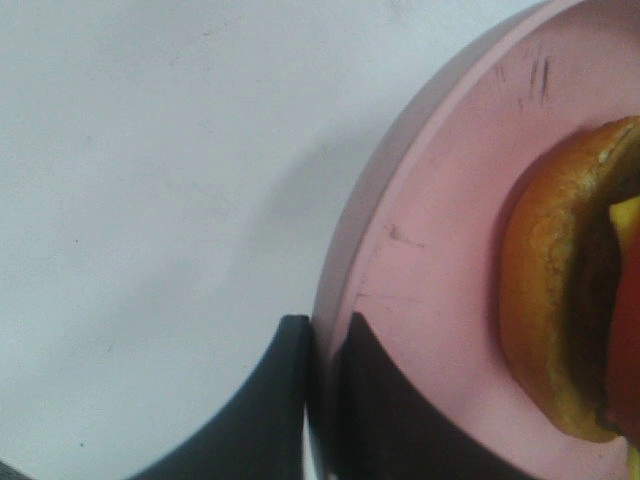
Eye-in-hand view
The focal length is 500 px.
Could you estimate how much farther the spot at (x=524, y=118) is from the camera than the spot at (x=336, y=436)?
35 mm

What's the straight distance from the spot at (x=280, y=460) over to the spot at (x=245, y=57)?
227 mm

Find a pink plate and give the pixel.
(x=420, y=259)

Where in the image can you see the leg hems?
not found

